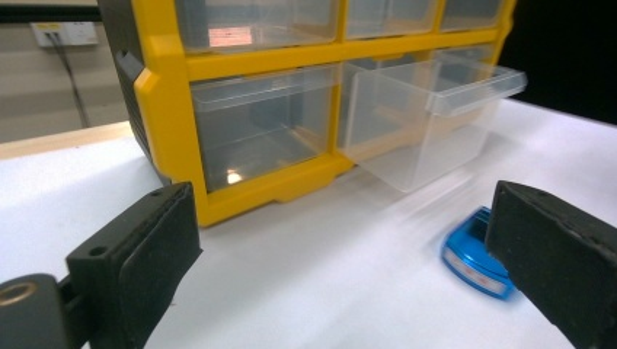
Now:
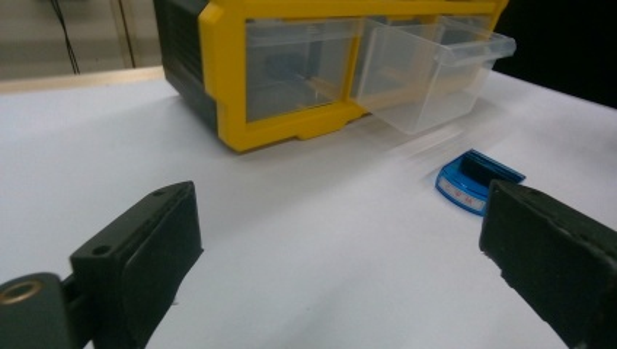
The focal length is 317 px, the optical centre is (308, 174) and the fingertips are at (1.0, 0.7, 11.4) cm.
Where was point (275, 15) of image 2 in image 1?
[230, 72]
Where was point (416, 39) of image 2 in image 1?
[404, 86]
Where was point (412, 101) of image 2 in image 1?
[411, 144]
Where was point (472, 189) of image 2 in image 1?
[486, 266]
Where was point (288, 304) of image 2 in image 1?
out of view
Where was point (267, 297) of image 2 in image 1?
out of view
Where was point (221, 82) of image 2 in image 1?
[167, 156]
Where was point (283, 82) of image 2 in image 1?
[265, 133]
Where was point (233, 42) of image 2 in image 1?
[177, 110]
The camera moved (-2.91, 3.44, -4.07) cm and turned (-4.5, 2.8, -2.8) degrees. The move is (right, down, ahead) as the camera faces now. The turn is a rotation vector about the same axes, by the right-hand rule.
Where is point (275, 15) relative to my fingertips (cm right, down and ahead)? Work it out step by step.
Same point in image 1: (230, 72)
Lens distortion: small
Without the rotation = (230, 72) rotated by (4.5, -2.8, 2.8) degrees = (217, 38)
Shift in x = 217 − 275 = -58 px
Pixels from centre = 217 − 308 = -91 px
Depth = (focal length × move right − pixels from centre × move ahead) ÷ shift = (317 × (-2.91) − (-91) × (-4.07)) ÷ (-58) = (-922.47 − 370.37) ÷ (-58) = -1292.84 ÷ (-58) = 22.3 cm
Right of the camera ≈ -2.3 cm
Down from the camera ≈ -11.4 cm
From the fingertips = (right, down, depth) − fingertips = (-2.3, -11.4, 22.3) − (1.0, 0.7, 11.4) = (-3.3, -12.1, 10.9) cm
Would the fingertips close on that exact spot? no
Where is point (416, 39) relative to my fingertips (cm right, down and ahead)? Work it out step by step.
Same point in image 1: (404, 86)
Lens distortion: small
Without the rotation = (404, 86) rotated by (4.5, -2.8, 2.8) degrees = (394, 65)
Shift in y = 65 − 39 = 26 px
Pixels from centre = 65 − 174 = -109 px
Depth = (focal length × move down − pixels from centre × move ahead) ÷ shift = (317 × 3.44 − (-109) × (-4.07)) ÷ 26 = (1090.48 − 443.63) ÷ 26 = 646.85 ÷ 26 = 24.9 cm
Right of the camera = (x − centre x) × depth ÷ focal length = (416 − 308) × 24.9 ÷ 317 = 8.5 cm
Down from the camera = (y − centre y) × depth ÷ focal length = (39 − 174) × 24.9 ÷ 317 = -10.6 cm
From the fingertips = (right, down, depth) − fingertips = (8.5, -10.6, 24.9) − (1.0, 0.7, 11.4) = (7.5, -11.3, 13.5) cm
Would the fingertips close on that exact spot? no
